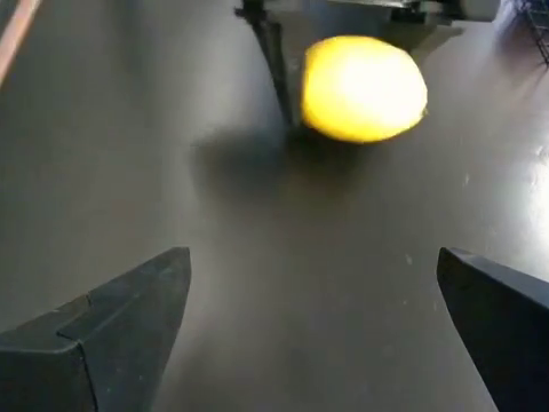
What's the minimum gripper opening that fits around the yellow oval fruit, in cm?

7.4

At what distance from the camera does the yellow oval fruit appear, in cm?

21.0

